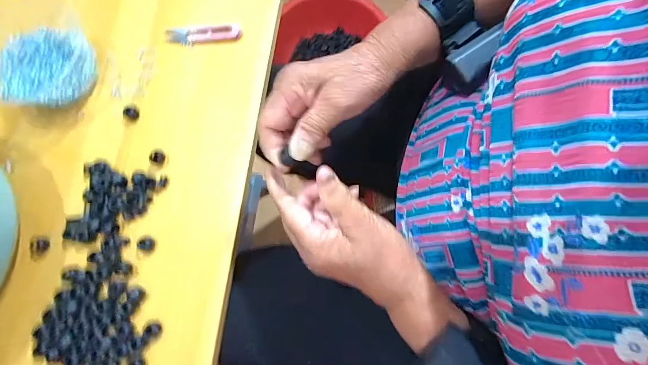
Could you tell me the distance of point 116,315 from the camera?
14.09 inches

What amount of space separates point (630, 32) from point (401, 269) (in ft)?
0.620

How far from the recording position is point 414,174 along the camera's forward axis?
0.326m

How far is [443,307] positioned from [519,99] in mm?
152

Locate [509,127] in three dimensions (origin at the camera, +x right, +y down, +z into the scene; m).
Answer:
(0.120, -0.036, 0.210)

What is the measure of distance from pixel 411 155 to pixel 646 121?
20.8 centimetres

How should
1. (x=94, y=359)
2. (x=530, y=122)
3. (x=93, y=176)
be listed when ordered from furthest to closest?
(x=93, y=176), (x=94, y=359), (x=530, y=122)

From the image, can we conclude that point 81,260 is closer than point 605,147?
No

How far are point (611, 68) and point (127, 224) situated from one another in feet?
1.439

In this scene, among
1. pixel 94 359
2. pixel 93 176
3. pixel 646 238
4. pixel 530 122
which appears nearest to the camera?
pixel 646 238

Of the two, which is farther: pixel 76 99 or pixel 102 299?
pixel 76 99

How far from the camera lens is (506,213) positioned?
0.675 ft

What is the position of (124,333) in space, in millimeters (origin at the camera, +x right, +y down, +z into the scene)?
(-204, 155, 353)

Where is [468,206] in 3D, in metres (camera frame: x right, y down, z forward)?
(0.107, 0.018, 0.243)

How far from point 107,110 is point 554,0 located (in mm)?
462

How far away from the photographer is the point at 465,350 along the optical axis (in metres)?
0.202

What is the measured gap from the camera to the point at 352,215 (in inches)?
10.32

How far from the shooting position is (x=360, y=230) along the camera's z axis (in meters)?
0.256

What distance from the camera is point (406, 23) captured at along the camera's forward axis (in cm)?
27.0

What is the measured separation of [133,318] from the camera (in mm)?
358

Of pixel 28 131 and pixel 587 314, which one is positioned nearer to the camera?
pixel 587 314

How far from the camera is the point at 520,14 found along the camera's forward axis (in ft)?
0.671

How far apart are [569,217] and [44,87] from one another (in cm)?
53.0
